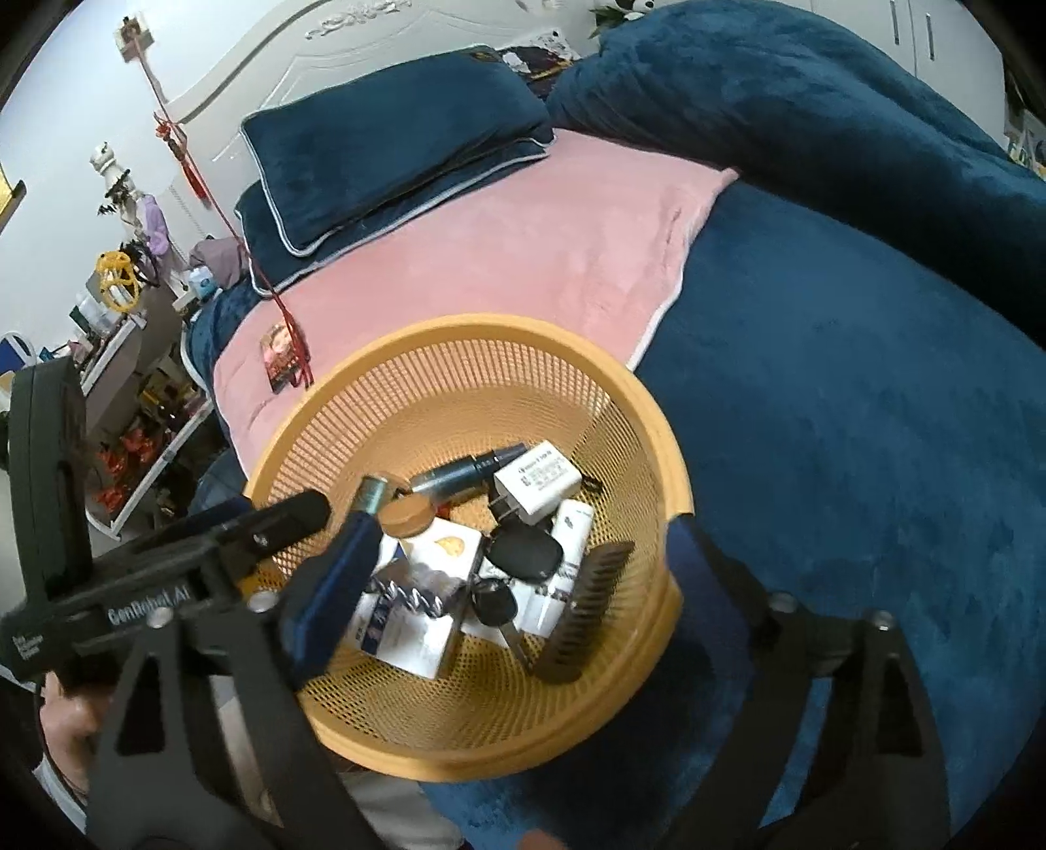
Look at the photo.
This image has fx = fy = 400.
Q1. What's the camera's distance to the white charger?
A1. 23.8 cm.

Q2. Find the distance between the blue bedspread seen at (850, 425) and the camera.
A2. 22.7 cm.

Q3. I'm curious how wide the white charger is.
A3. 4.5 cm.

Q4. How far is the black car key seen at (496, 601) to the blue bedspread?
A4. 28.1 cm.

